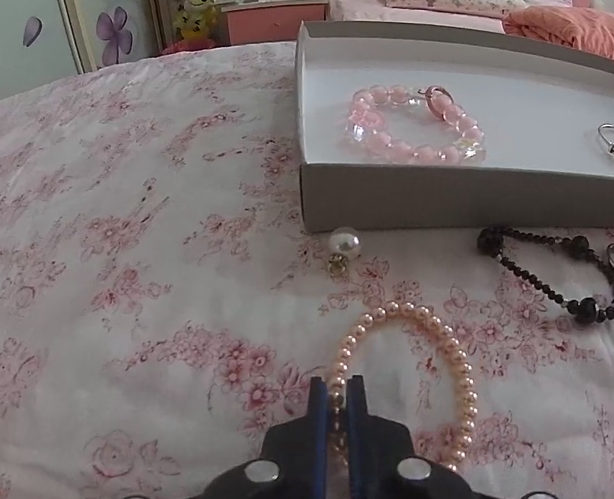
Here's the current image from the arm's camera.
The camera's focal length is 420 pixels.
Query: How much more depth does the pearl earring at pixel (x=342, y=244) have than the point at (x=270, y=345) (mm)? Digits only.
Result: 21
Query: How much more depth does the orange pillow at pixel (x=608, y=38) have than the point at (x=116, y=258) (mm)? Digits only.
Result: 670
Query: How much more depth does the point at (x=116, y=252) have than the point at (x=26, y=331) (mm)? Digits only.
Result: 27
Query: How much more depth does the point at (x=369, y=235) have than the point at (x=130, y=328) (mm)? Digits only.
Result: 27
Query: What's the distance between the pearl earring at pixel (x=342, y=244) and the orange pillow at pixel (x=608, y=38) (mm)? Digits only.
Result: 1245
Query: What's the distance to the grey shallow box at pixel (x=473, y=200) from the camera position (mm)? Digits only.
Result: 159
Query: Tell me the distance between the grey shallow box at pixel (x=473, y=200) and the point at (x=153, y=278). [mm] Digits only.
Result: 134
